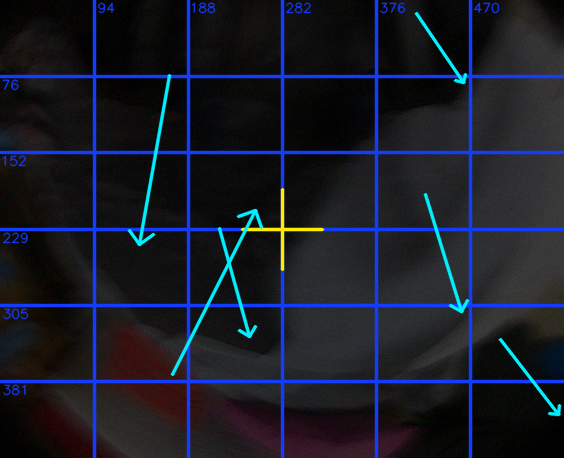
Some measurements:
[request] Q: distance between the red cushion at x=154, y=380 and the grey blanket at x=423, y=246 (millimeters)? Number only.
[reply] 896
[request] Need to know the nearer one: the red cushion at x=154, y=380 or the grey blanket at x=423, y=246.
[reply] grey blanket
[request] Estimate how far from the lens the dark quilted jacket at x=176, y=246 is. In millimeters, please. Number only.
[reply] 183
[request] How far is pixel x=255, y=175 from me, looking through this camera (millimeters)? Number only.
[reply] 147
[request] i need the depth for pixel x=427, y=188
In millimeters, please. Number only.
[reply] 137
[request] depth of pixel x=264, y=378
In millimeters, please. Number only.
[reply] 360
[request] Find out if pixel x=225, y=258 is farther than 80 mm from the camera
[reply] yep
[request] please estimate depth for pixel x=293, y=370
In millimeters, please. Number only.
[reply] 355
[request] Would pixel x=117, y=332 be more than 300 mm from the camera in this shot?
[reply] yep
